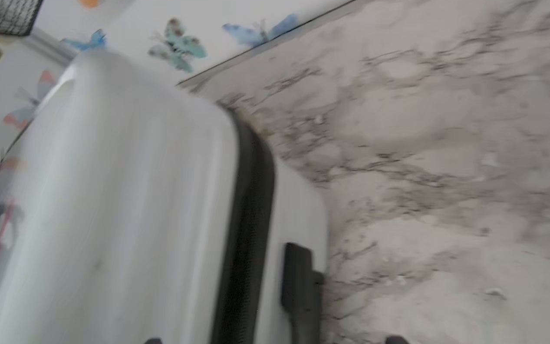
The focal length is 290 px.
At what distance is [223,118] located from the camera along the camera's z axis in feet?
0.676

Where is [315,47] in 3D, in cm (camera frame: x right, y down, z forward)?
(5.4, -15.4, 40.2)

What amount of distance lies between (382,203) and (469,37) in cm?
15.9

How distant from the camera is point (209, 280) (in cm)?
16.9

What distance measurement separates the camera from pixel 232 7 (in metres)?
0.476

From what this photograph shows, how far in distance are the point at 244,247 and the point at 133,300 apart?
7.0cm

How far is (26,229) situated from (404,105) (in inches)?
11.88

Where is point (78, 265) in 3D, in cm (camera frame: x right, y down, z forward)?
(-9.4, 4.2, 13.5)

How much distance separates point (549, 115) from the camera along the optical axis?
218 millimetres

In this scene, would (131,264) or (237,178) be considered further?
(237,178)

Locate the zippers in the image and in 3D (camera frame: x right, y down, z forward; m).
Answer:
(243, 246), at (-0.021, 0.046, 0.189)

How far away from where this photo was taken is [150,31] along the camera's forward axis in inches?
22.24

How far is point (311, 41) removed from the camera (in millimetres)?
412

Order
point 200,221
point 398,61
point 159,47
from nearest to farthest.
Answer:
point 200,221 → point 398,61 → point 159,47

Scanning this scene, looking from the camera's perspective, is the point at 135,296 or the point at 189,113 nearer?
the point at 135,296

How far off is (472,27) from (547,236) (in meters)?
0.182

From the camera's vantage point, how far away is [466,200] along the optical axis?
0.230 meters

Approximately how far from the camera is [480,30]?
272 mm
